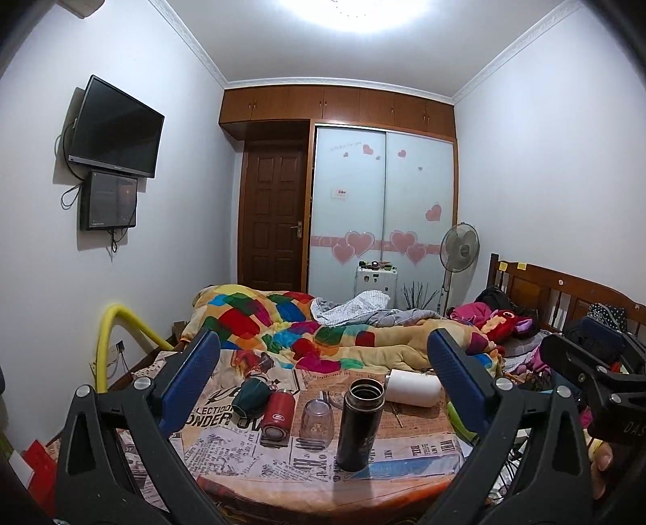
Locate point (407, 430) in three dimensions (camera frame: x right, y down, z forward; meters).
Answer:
(0.188, 0.373, 0.438)

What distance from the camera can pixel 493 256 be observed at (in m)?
1.57

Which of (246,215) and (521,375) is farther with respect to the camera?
(246,215)

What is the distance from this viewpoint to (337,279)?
2460 mm

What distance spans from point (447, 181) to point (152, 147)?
2630 millimetres

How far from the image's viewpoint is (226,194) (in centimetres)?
277.0

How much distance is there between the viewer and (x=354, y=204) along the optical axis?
236.0 centimetres

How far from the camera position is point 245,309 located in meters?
1.06

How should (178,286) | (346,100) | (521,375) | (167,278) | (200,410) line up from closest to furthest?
(200,410)
(521,375)
(167,278)
(178,286)
(346,100)

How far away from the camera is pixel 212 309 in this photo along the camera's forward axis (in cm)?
100.9

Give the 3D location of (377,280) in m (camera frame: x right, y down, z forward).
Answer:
(0.464, 0.152, 2.094)

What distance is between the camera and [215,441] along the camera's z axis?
381mm

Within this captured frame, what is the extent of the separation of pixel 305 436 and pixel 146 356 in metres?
1.49

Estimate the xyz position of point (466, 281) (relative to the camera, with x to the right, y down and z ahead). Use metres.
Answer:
(1.372, 0.181, 2.099)

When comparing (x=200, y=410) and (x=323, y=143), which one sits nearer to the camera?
(x=200, y=410)

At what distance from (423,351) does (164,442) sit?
3.183 feet

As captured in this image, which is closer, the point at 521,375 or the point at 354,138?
the point at 521,375

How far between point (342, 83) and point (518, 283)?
7.956ft

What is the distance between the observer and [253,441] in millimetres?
400

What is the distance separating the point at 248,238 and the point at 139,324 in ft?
6.53

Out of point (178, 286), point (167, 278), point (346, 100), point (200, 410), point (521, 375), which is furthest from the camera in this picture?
point (346, 100)

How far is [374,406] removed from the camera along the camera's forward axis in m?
0.31

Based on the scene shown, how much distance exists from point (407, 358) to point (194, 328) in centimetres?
89.0
